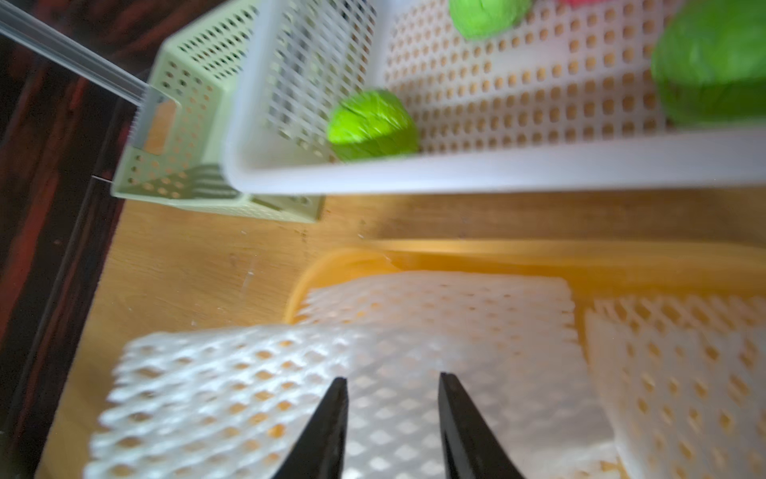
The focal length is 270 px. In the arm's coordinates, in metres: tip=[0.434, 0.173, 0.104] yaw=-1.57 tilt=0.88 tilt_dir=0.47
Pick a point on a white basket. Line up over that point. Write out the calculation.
White basket: pixel (536, 110)
Spot straight below the gripper: (460, 360)
Gap right in the picture ≈ 0.064 m
Gap up in the picture ≈ 0.154 m
Picture right, in the arm's axes = (cos(yaw), sin(yaw)) = (cos(-1.57), sin(-1.57)) = (0.001, -1.000)
Picture up, in the arm's axes = (-sin(yaw), cos(yaw)) = (1.000, 0.001)
Move = gap right · picture right + gap up · picture up = 0.064 · (0.001, -1.000) + 0.154 · (1.000, 0.001) = (0.154, -0.064) m
New position = tip + move = (0.434, 0.173) + (0.154, -0.064) = (0.588, 0.109) m
Length of the move = √(0.154² + (-0.064)²) = 0.167 m
Lined up to begin with (within 0.02 m)? 0.167 ≥ 0.02, so no
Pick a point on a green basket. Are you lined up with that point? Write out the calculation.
Green basket: pixel (168, 170)
Spot straight below the gripper: (460, 360)
Gap right in the picture ≈ -0.385 m
Gap up in the picture ≈ 0.210 m
Picture right, in the arm's axes = (cos(yaw), sin(yaw)) = (cos(-1.57), sin(-1.57)) = (0.001, -1.000)
Picture up, in the arm's axes = (-sin(yaw), cos(yaw)) = (1.000, 0.001)
Move = gap right · picture right + gap up · picture up = -0.385 · (0.001, -1.000) + 0.210 · (1.000, 0.001) = (0.210, 0.385) m
New position = tip + move = (0.434, 0.173) + (0.210, 0.385) = (0.644, 0.558) m
Length of the move = √(0.210² + 0.385²) = 0.439 m
Lined up (within 0.02 m)? 0.439 ≥ 0.02, so no
